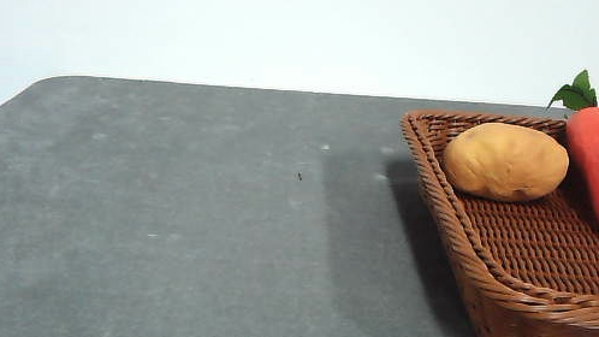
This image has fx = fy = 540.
Pick the farther one: the brown woven wicker basket @ (533,309) or the rounded orange-yellow fruit @ (505,161). Answer in a sentence.
Given the brown woven wicker basket @ (533,309) and the rounded orange-yellow fruit @ (505,161), the farther one from the lens is the rounded orange-yellow fruit.
What's the actual width across the rounded orange-yellow fruit @ (505,161) in m? Answer in a sentence.
From the image, the width of the rounded orange-yellow fruit @ (505,161) is estimated at 0.060 meters.
how far away is the brown woven wicker basket @ (533,309) from the rounded orange-yellow fruit @ (505,161)
In m, please. Answer in a sentence.
The distance from the rounded orange-yellow fruit @ (505,161) to the brown woven wicker basket @ (533,309) is 0.208 meters.
